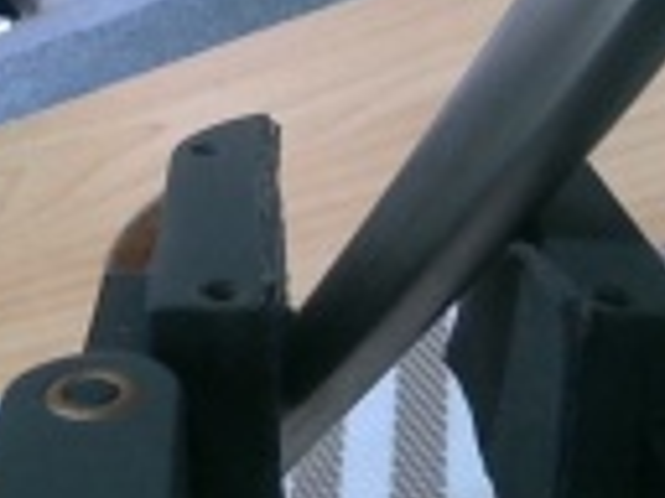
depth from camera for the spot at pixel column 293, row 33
approx. 33.9 cm
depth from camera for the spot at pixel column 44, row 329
approx. 30.2 cm
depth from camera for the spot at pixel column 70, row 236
approx. 32.6 cm
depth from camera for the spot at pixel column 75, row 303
approx. 30.3 cm
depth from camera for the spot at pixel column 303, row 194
approx. 28.7 cm
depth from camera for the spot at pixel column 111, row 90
approx. 37.0 cm
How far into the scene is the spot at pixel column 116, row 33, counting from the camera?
approx. 173.1 cm
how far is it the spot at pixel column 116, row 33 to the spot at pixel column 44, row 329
approx. 149.6 cm
